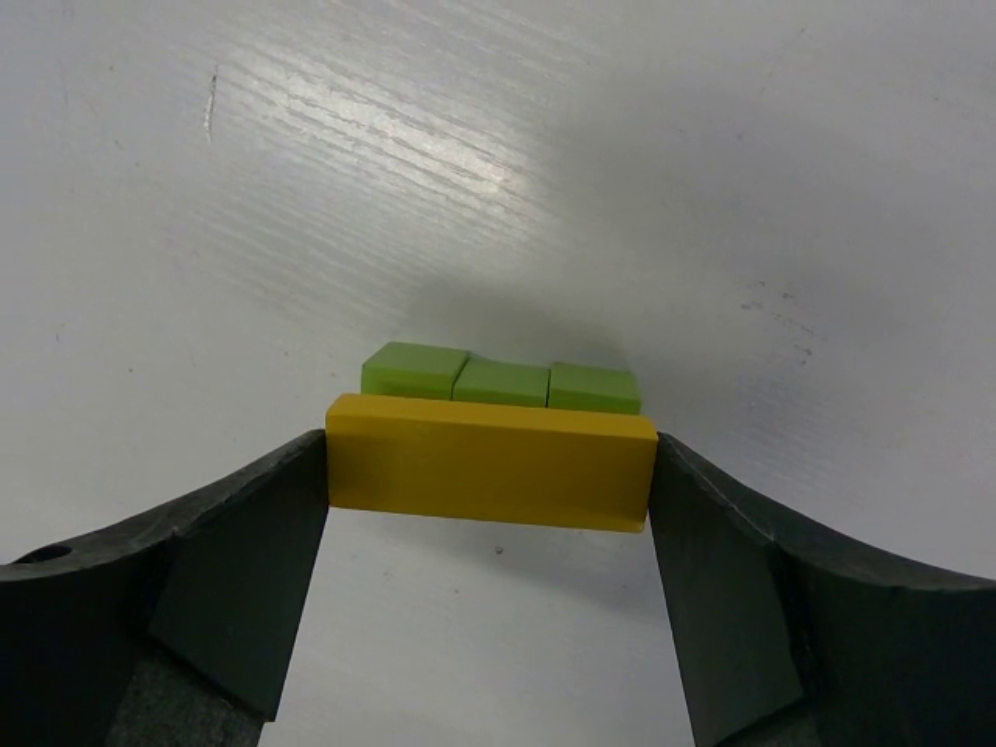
gripper to the yellow bar at (427, 458): go left or go right?
left
What's the distance from the claw tips to the green block at (492, 382) in centimetres? No need to be exact. Say it as you would aloud.
two centimetres
